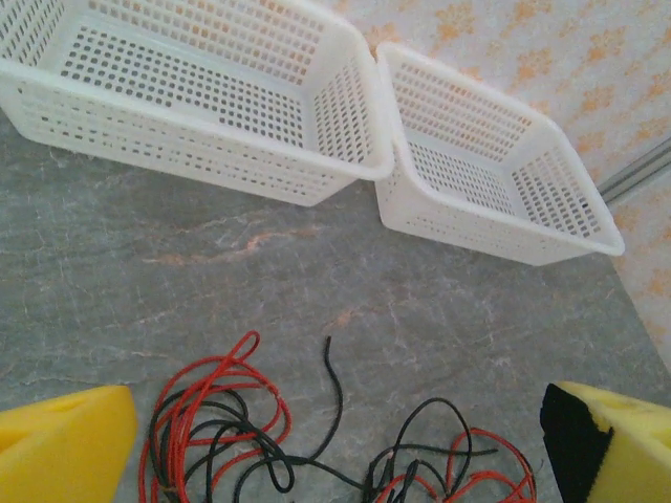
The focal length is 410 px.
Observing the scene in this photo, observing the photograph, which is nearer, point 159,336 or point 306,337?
point 159,336

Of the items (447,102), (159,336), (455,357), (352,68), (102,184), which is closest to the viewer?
(159,336)

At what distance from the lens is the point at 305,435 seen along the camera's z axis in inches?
12.77

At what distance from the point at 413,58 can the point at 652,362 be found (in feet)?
1.861

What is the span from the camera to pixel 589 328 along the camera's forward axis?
0.584 m

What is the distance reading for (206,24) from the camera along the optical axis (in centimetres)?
47.4

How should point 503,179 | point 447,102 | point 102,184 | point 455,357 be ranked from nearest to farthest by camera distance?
point 102,184 → point 455,357 → point 447,102 → point 503,179

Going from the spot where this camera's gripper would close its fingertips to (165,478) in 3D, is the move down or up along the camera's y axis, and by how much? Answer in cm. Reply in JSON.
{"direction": "down", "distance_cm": 11.0}

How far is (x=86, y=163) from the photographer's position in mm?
360

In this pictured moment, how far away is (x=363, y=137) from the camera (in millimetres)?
423

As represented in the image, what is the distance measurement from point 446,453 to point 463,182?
391 mm

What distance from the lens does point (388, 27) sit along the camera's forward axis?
517 millimetres

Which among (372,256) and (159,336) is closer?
(159,336)

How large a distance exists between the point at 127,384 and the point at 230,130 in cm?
19.7

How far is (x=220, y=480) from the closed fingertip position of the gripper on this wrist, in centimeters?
23.7

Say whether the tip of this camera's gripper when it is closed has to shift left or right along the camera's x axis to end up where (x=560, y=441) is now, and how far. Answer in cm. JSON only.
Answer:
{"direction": "right", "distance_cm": 4.8}

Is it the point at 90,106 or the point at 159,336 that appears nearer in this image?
the point at 90,106

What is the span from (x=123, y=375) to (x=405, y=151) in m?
0.313

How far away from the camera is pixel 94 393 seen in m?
0.085

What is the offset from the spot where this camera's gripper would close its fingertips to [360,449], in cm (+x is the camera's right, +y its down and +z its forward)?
(2.3, 12.7, 24.5)

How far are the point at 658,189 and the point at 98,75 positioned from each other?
0.887 m

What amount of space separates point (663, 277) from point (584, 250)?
0.322m

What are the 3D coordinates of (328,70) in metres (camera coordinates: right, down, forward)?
(-0.002, -0.228, 0.514)

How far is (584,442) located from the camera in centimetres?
7.8

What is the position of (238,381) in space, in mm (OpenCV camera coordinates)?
(-72, 101, 322)

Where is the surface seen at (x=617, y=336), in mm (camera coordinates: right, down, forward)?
(424, 125, 604)

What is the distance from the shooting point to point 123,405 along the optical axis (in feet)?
0.299
